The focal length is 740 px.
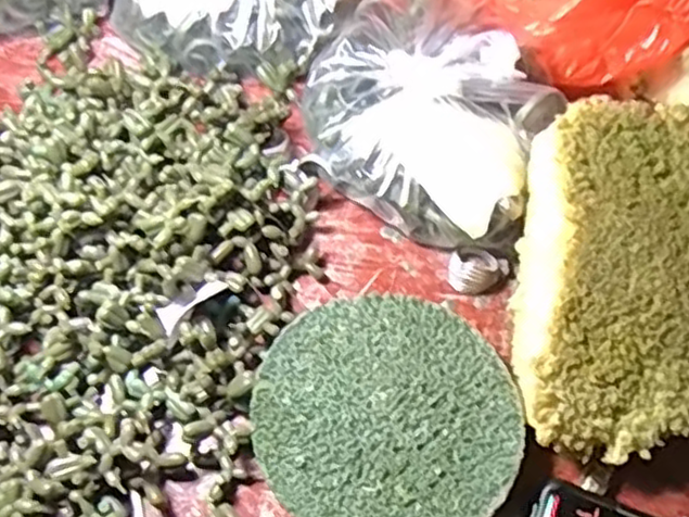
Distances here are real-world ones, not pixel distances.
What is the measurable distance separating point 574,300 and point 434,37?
0.137m

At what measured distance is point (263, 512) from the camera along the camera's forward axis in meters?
0.311

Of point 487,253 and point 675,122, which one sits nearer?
point 675,122

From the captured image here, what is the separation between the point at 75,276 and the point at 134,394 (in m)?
0.061

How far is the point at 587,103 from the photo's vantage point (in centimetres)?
31.8

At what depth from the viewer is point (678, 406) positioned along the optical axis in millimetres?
307

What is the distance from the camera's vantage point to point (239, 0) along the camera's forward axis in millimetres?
377

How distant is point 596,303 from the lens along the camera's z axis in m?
0.302

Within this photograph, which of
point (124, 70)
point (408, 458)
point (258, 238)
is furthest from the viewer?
point (124, 70)

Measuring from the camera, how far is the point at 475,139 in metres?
0.346

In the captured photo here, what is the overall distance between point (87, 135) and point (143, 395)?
13.1 cm

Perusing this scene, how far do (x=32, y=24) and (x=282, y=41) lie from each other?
14.7cm

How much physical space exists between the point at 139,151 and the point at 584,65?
0.220 meters

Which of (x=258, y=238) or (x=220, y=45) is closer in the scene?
(x=258, y=238)

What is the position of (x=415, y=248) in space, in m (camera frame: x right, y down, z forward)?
(0.034, -0.005, 0.373)

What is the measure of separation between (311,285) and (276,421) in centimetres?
7.9

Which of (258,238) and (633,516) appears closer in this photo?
(633,516)

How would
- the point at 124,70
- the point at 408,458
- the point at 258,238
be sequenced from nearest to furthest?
the point at 408,458
the point at 258,238
the point at 124,70

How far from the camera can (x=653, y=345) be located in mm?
305

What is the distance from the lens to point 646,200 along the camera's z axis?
31.2 cm

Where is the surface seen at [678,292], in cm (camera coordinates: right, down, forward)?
(12.9, 1.4, 30.8)

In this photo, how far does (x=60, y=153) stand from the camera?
13.34 inches

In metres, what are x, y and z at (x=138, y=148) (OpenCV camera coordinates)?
(-0.101, -0.054, 0.355)
